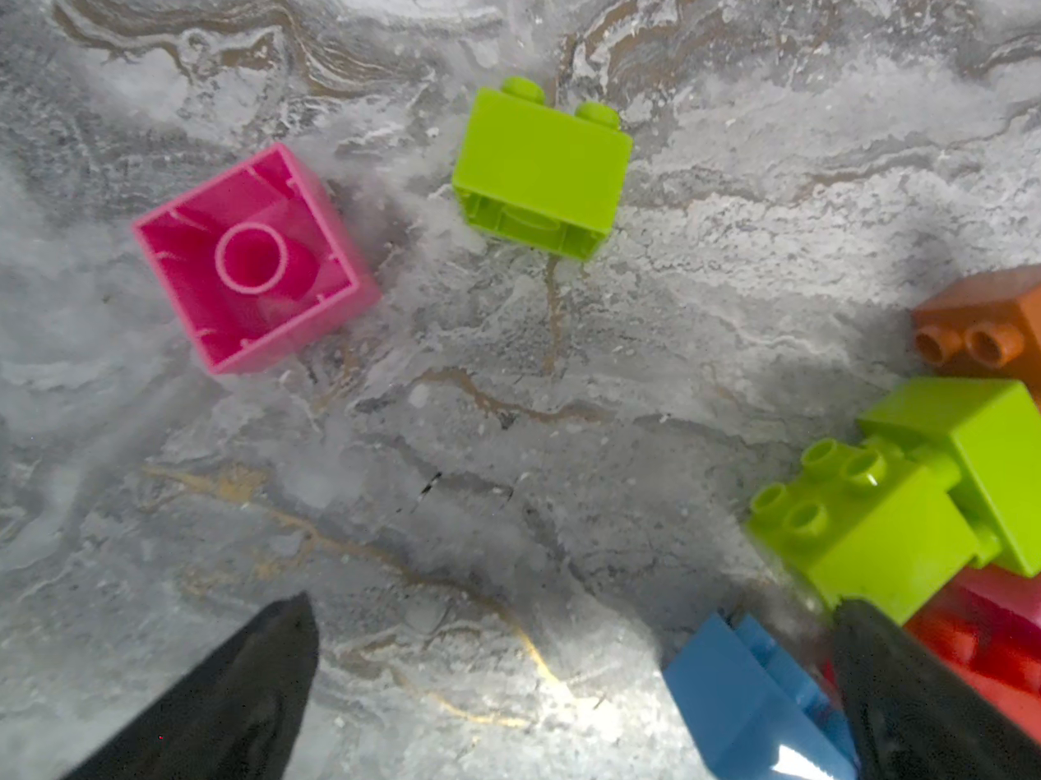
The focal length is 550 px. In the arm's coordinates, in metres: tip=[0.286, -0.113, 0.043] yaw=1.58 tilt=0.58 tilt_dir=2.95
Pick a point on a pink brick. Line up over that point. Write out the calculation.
Pink brick: pixel (252, 255)
Where the gripper would land: (553, 565)
Error right in the picture ~ -0.062 m
Error up in the picture ~ 0.066 m
Picture right, in the arm's axes = (cos(yaw), sin(yaw)) = (cos(1.58), sin(1.58)) = (-0.009, 1.000)
Picture up, in the arm's axes = (-sin(yaw), cos(yaw)) = (-1.000, -0.009)
Move = error right * picture right + error up * picture up = -0.062 * (-0.009, 1.000) + 0.066 * (-1.000, -0.009) = (-0.065, -0.063) m
Goal = tip + move = (0.286, -0.113) + (-0.065, -0.063) = (0.221, -0.176) m
Length of the move = sqrt((-0.065)**2 + (-0.063)**2) = 0.091 m
Lined up before moving (within 0.02 m)? 0.091 >= 0.02, so no
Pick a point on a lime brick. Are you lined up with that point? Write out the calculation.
Lime brick: pixel (543, 162)
Where the gripper would land: (553, 565)
Error right in the picture ~ -0.004 m
Error up in the picture ~ 0.080 m
Picture right, in the arm's axes = (cos(yaw), sin(yaw)) = (cos(1.58), sin(1.58)) = (-0.009, 1.000)
Picture up, in the arm's axes = (-sin(yaw), cos(yaw)) = (-1.000, -0.009)
Move = error right * picture right + error up * picture up = -0.004 * (-0.009, 1.000) + 0.080 * (-1.000, -0.009) = (-0.080, -0.005) m
Goal = tip + move = (0.286, -0.113) + (-0.080, -0.005) = (0.206, -0.118) m
Length of the move = sqrt((-0.080)**2 + (-0.005)**2) = 0.080 m
Lined up (within 0.02 m)? 0.080 >= 0.02, so no
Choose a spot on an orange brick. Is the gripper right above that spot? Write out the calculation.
Orange brick: pixel (1024, 323)
Where the gripper would land: (553, 565)
Error right in the picture ~ 0.094 m
Error up in the picture ~ 0.051 m
Picture right, in the arm's axes = (cos(yaw), sin(yaw)) = (cos(1.58), sin(1.58)) = (-0.009, 1.000)
Picture up, in the arm's axes = (-sin(yaw), cos(yaw)) = (-1.000, -0.009)
Move = error right * picture right + error up * picture up = 0.094 * (-0.009, 1.000) + 0.051 * (-1.000, -0.009) = (-0.052, 0.094) m
Goal = tip + move = (0.286, -0.113) + (-0.052, 0.094) = (0.234, -0.019) m
Length of the move = sqrt((-0.052)**2 + 0.094**2) = 0.107 m
Lined up (within 0.02 m)? 0.107 >= 0.02, so no
